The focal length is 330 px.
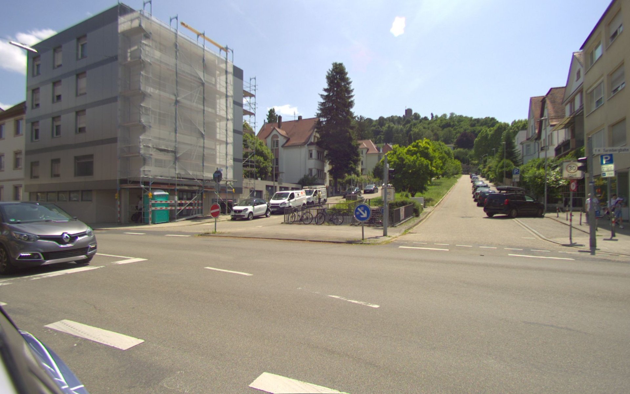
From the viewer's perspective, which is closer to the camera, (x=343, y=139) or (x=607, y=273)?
(x=607, y=273)

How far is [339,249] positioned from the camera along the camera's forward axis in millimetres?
10015

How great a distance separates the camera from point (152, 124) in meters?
21.8

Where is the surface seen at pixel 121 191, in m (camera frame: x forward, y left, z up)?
(22.62, 13.02, 0.26)

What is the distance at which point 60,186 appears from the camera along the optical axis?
83.8ft

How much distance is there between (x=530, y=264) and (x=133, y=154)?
21.9m

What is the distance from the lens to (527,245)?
36.2 feet

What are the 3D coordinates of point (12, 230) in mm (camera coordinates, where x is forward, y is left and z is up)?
(7205, 6551, -748)

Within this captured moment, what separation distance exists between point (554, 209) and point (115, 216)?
32.9 metres

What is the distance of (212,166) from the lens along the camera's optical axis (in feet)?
87.2

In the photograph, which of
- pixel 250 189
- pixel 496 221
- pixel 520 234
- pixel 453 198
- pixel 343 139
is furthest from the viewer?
pixel 343 139

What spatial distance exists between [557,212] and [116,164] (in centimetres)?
3179

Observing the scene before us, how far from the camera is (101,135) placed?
2309 cm

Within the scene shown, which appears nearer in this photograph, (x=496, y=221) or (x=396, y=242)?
(x=396, y=242)

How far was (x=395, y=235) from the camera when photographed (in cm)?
1463

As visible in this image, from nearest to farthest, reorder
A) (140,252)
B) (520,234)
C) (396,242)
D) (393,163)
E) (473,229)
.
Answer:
(140,252), (396,242), (520,234), (473,229), (393,163)

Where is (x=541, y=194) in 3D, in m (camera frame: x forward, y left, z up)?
(25.31, -17.93, 0.11)

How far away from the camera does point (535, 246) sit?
10.9 metres

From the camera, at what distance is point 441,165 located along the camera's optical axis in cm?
3434

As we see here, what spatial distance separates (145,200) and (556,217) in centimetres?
2762

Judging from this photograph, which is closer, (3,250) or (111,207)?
(3,250)

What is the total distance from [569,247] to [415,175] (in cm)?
2230

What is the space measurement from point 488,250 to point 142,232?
627 inches
